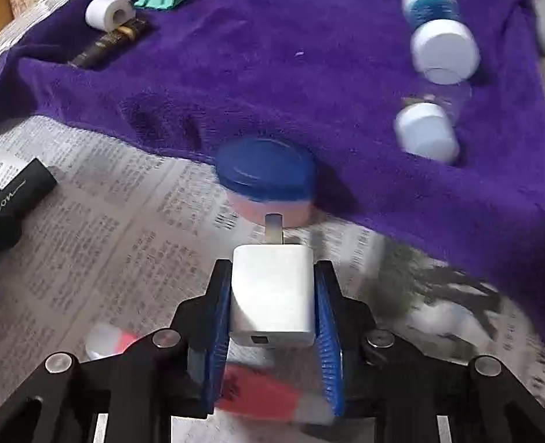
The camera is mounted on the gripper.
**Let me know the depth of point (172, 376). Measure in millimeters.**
about 76 mm

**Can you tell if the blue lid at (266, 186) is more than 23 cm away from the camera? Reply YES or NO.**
NO

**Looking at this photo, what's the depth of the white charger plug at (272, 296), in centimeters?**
about 10.8 cm

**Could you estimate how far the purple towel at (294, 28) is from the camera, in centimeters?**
about 20.9 cm

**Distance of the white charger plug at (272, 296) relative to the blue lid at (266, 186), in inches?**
about 1.4 in

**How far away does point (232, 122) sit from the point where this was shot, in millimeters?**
about 128 mm

